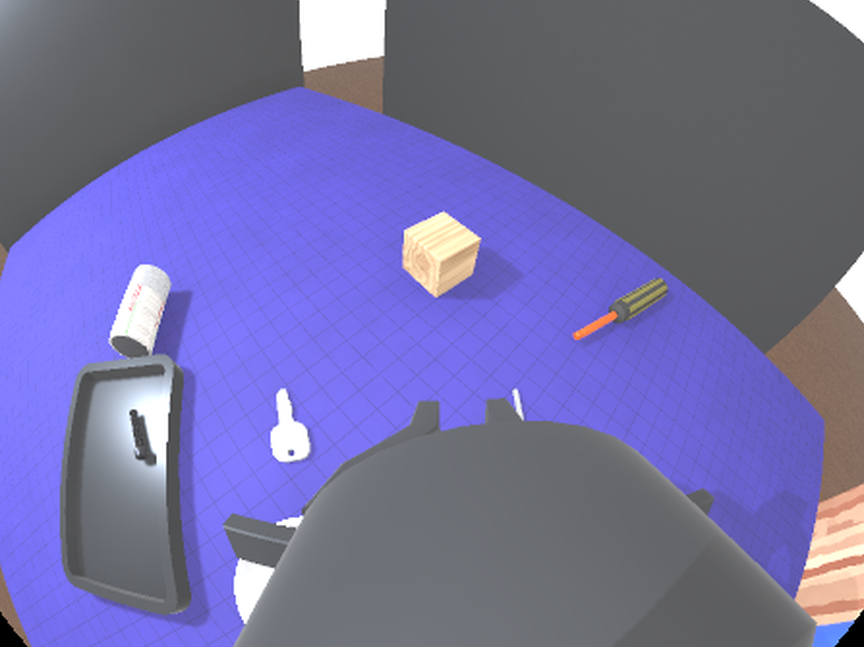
hand-frame displacement to the tray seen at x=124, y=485	Left by 19.1 cm, down by 5.7 cm, back by 2.7 cm.
the cube offset left or right of the fingertips	Left by 0.9 cm.
closest to end effector among the battery and the key	The key.
alignment offset from the gripper axis to the bolt	Left by 18.1 cm, down by 3.0 cm.
closer_to_gripper the screwdriver seen at x=629, y=306 or the spot at pixel x=232, y=155	The screwdriver seen at x=629, y=306.
depth at the bolt	12.8 cm.
